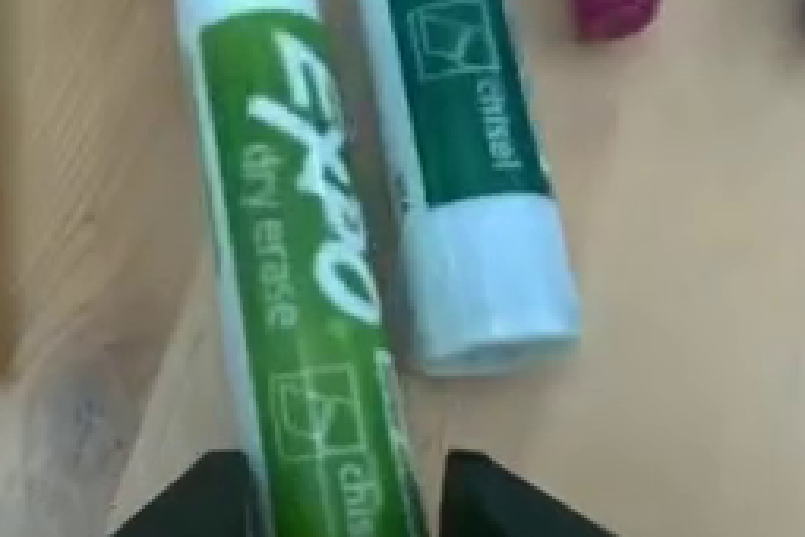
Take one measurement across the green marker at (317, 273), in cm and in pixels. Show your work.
Actual span ≈ 1.6 cm
Edges: (222, 290), (371, 265)
Span in pixels = √((371 - 222)² + (290 - 265)²) = 151 px
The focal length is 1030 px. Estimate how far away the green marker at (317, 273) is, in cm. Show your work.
Depth = focal length × actual span / span in pixels = 1030 × 1.6 / 151 = 10.9 cm
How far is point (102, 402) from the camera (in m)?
0.120
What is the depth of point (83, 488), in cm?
11.8
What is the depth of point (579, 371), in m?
0.121
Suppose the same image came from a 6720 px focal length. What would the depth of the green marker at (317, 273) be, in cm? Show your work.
Depth = focal length × actual span / span in pixels = 6720 × 1.6 / 151 = 71.2 cm
